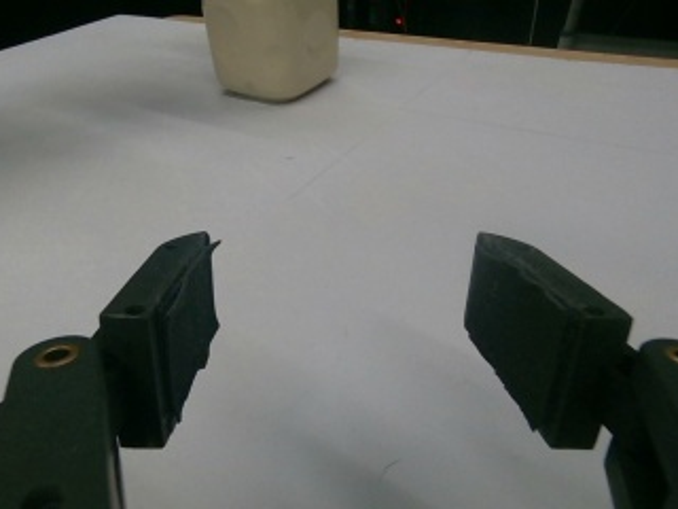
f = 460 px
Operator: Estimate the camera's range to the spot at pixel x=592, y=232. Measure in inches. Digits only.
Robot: 8.3
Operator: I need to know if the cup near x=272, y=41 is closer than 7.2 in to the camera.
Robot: No
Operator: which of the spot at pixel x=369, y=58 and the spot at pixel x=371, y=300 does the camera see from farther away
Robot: spot at pixel x=369, y=58
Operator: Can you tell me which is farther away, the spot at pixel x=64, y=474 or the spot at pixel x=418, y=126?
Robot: spot at pixel x=418, y=126
